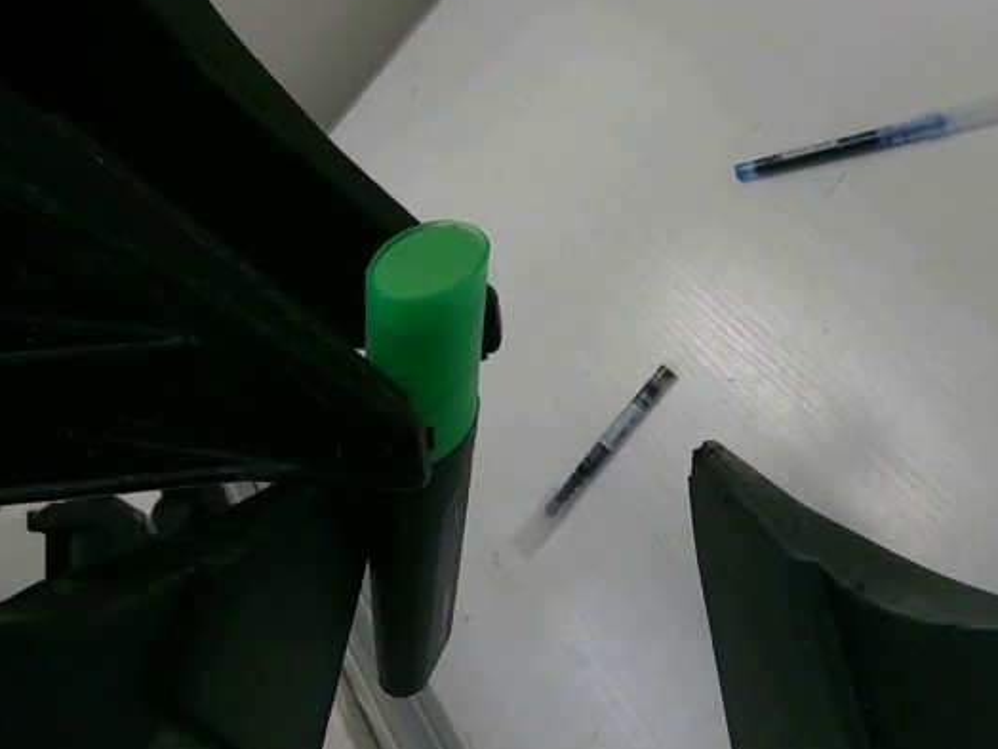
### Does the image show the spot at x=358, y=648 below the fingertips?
Yes.

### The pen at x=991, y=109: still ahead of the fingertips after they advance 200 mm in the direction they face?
Yes.

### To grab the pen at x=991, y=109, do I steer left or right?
Right, judging by the image.

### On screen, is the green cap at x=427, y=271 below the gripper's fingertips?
No.

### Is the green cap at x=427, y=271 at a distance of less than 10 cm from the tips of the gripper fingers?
Yes.

